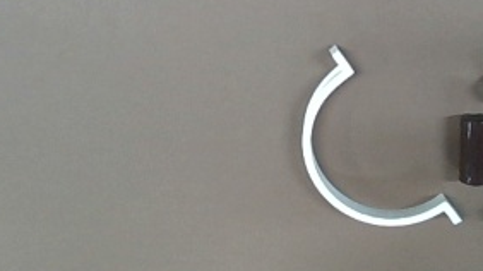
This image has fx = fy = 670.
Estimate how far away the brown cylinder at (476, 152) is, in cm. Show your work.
Actual size ≈ 6.5 cm
Opposite edges: (476, 114), (476, 186)
Apparent size = 186 - 114 = 72 px
Distance = focal length * actual size / apparent size = 670 * 6.5 / 72 = 60.5 cm
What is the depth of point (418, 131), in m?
0.621
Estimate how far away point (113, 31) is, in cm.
61.7
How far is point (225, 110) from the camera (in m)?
0.626
